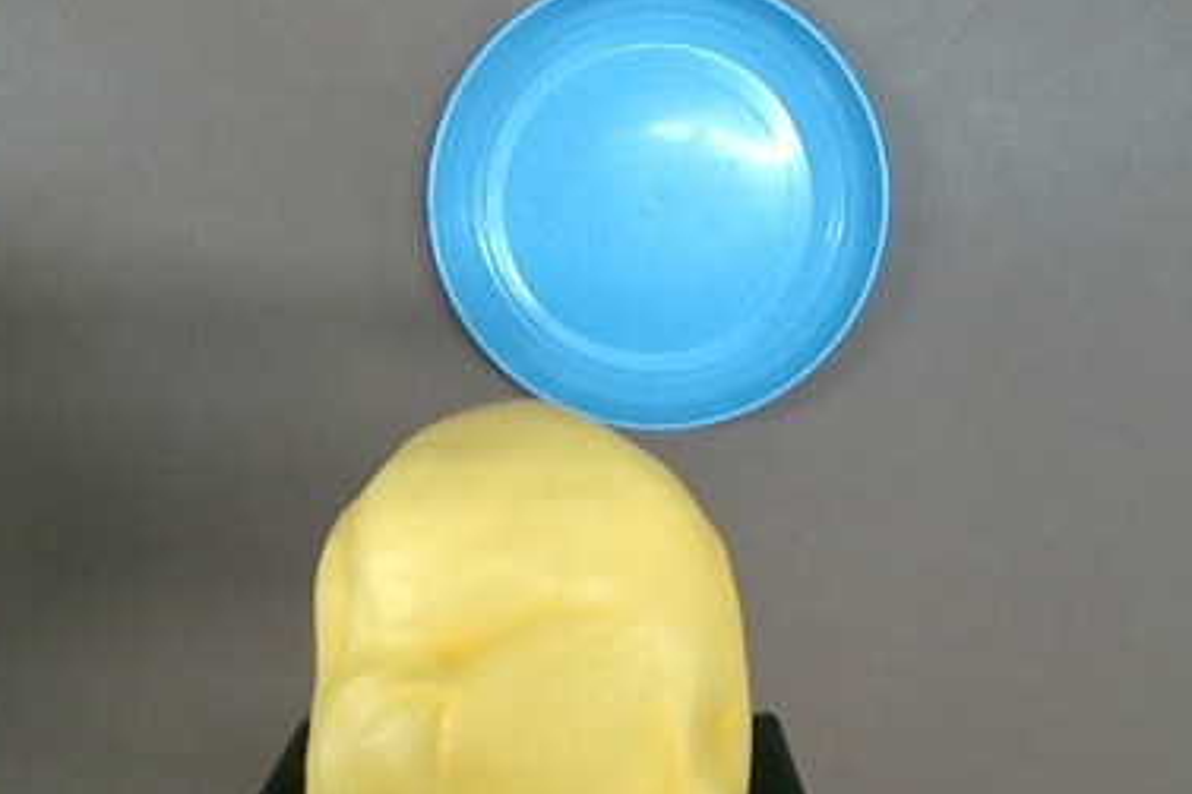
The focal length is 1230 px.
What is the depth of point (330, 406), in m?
0.57
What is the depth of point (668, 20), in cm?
53.2
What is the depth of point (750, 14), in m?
0.53
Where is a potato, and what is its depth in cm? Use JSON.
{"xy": [523, 738], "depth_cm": 12.1}
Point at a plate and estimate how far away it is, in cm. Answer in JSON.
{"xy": [662, 197], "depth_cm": 54.4}
